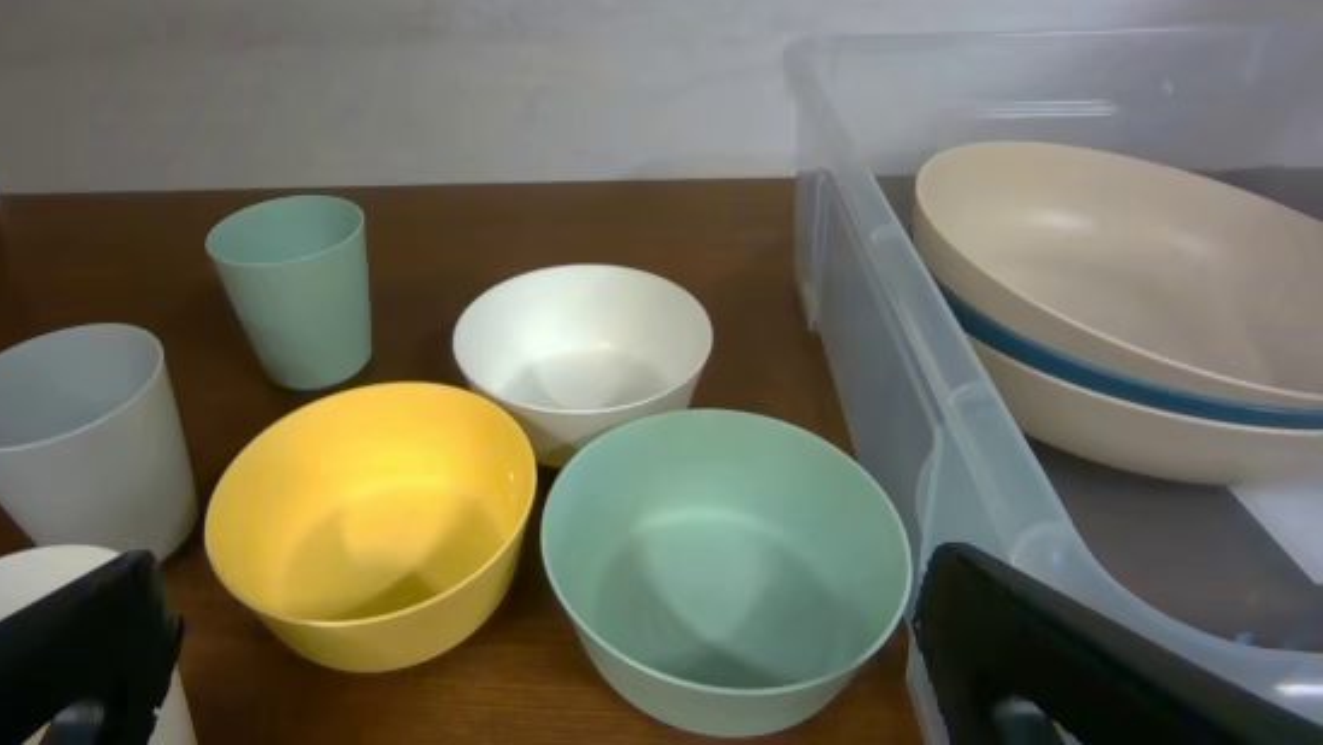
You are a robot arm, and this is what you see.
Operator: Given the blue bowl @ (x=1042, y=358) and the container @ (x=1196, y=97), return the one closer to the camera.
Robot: The blue bowl.
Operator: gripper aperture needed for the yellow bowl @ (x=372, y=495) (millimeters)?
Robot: 106 millimeters.
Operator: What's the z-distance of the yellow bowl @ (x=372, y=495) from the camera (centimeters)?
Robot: 31 centimeters.
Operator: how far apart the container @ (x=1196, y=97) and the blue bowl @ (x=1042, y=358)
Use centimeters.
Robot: 24 centimeters.
